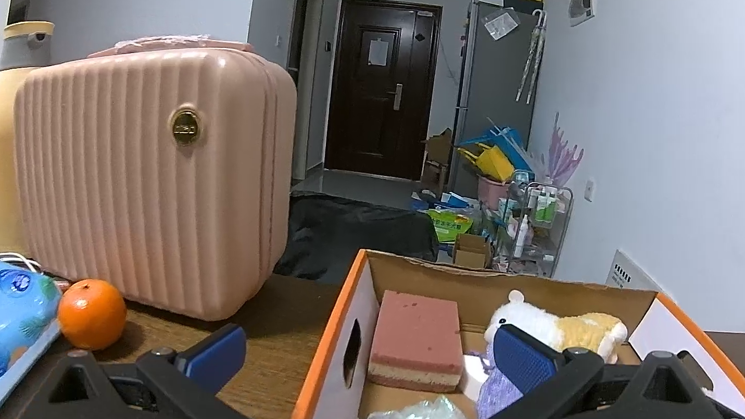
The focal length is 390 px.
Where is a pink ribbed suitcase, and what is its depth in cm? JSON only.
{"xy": [149, 207], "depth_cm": 28.1}
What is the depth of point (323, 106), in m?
4.372
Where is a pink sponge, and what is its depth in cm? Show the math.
Location: (417, 338)
Edges: (373, 336), (462, 350)
Span in the image = √((462 − 373)² + (350 − 336)²) = 90 px
Physical span ≈ 7.0 cm
Distance = focal length × physical span / span in the image = 390 × 7.0 / 90 = 30.3 cm
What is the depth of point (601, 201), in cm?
142.4
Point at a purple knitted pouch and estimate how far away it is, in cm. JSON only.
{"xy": [495, 392], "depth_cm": 25.1}
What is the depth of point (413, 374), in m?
0.277
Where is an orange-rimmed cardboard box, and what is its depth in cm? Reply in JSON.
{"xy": [331, 338], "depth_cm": 22.3}
